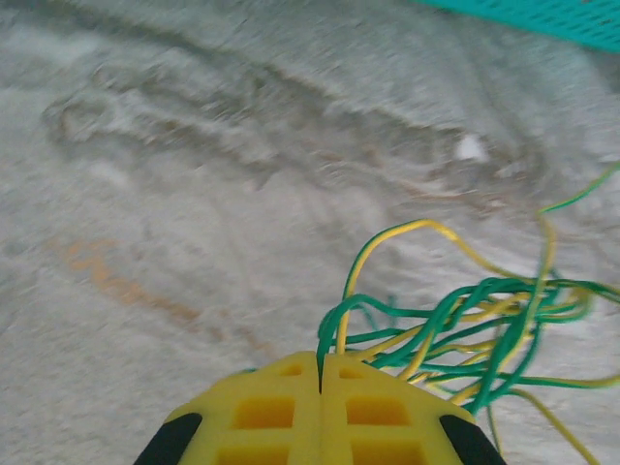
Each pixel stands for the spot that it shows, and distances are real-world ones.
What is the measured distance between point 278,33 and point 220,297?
14.4 centimetres

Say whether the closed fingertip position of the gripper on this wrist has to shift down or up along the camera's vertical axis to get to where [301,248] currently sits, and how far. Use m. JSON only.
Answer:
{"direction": "up", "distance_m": 0.027}

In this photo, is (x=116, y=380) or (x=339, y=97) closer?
(x=116, y=380)

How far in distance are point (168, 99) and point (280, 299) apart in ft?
0.37

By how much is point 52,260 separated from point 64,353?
0.04 meters

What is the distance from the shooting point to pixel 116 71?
17.9 cm

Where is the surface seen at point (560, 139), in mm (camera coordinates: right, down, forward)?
(167, -64, 256)

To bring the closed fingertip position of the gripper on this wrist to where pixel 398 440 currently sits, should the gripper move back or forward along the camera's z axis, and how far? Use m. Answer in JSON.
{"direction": "back", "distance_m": 0.035}

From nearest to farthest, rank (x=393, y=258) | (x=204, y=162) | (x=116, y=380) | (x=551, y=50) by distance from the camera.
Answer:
(x=116, y=380) → (x=204, y=162) → (x=393, y=258) → (x=551, y=50)

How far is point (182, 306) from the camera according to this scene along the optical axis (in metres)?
0.17

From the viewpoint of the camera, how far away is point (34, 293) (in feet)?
0.52

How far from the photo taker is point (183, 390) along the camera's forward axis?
0.551 feet

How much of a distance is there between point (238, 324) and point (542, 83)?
25.5 centimetres

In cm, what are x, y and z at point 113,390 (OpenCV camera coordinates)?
(-8.6, 6.7, 16.0)

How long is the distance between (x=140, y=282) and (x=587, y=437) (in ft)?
0.88

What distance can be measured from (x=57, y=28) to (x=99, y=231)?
0.318 ft

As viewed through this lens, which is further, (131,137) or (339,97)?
(339,97)

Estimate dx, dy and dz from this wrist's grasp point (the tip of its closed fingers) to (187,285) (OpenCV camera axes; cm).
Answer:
(-6.0, -1.1, 8.2)

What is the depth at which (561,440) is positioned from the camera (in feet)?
0.73

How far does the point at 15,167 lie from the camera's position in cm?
16.1

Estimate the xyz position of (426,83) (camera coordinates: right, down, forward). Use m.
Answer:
(0.068, -0.091, 0.230)

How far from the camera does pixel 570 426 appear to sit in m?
0.23

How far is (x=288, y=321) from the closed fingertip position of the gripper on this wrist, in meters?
0.09

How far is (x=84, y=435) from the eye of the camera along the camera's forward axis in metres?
0.15

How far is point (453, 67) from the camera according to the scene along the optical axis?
9.38 inches

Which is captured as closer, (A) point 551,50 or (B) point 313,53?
(B) point 313,53

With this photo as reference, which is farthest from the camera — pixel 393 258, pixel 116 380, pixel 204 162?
pixel 393 258
